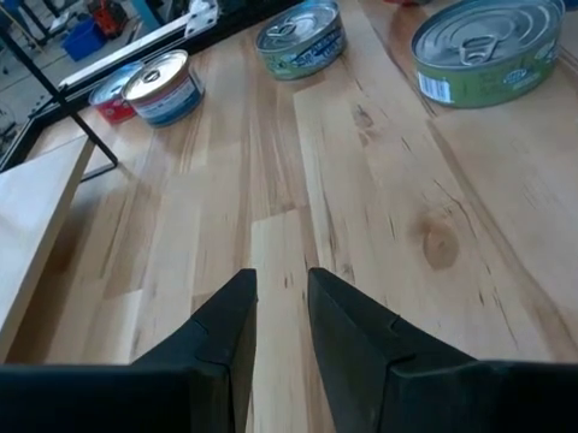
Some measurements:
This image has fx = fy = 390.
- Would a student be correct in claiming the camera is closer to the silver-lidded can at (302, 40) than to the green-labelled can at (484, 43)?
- no
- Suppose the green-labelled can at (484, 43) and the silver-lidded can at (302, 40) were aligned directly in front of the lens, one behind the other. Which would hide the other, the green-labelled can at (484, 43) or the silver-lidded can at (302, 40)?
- the green-labelled can
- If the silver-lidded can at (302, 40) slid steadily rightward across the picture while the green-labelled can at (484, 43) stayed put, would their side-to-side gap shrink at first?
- yes
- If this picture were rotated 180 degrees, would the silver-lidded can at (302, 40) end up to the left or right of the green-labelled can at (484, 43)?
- right
